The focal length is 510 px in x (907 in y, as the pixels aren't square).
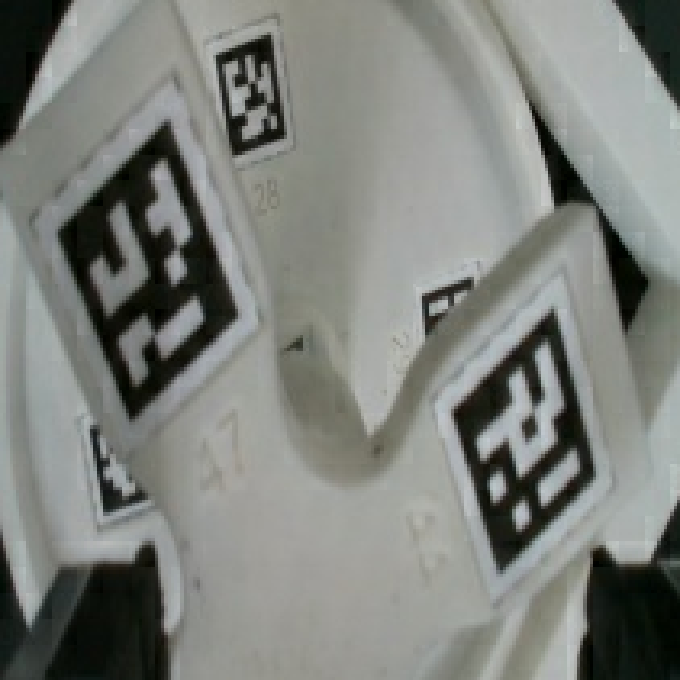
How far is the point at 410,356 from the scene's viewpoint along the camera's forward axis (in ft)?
0.644

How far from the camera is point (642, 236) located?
0.617 ft

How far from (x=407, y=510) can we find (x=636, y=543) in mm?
137

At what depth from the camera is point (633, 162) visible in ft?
0.560

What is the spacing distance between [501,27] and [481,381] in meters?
0.110

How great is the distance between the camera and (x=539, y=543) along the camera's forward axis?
9.1cm

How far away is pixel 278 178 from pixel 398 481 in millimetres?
109

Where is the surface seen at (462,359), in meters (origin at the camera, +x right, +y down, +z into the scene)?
(0.021, 0.002, 0.087)

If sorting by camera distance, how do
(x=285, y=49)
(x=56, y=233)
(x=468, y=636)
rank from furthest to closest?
(x=468, y=636) > (x=285, y=49) > (x=56, y=233)

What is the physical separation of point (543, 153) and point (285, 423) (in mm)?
149

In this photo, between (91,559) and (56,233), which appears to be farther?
(91,559)

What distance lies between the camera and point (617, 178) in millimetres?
178

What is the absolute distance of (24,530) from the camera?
7.04 inches

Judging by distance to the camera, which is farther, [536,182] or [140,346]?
[536,182]

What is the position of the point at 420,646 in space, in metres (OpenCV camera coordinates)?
(0.015, 0.031, 0.093)

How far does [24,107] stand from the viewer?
176mm

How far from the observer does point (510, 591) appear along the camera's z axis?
92mm

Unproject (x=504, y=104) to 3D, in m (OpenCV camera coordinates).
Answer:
(0.057, -0.046, 0.178)

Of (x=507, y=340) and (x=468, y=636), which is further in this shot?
(x=468, y=636)

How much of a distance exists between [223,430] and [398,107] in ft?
0.398

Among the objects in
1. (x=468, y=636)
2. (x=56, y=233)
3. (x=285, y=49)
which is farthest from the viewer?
(x=468, y=636)

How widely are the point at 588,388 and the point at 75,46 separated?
0.518 ft

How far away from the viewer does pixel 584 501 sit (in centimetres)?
9.1
